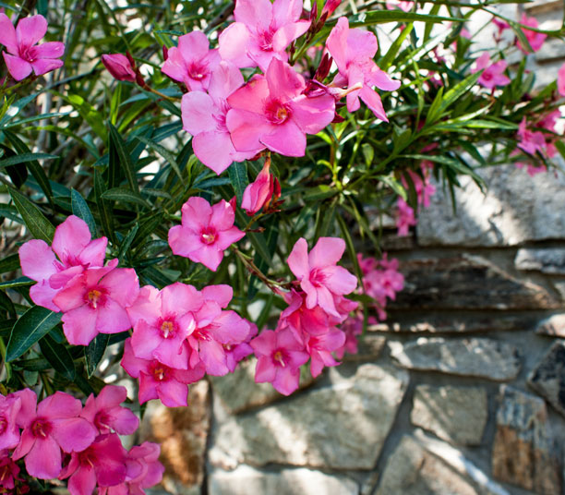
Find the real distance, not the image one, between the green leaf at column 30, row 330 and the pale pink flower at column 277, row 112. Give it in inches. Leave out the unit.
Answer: 6.3
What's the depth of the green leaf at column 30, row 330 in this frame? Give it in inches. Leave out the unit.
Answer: 14.5
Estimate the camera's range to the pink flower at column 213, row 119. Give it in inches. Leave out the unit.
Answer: 14.1
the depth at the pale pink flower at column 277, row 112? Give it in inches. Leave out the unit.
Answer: 13.1
